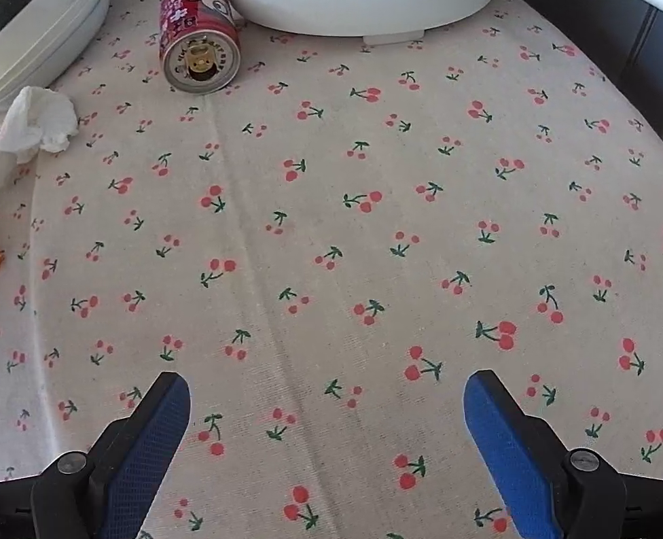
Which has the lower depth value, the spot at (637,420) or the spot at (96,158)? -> the spot at (637,420)
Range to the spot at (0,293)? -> ~214 millimeters
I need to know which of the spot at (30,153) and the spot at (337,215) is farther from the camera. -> the spot at (30,153)
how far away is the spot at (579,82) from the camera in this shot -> ~216 millimeters
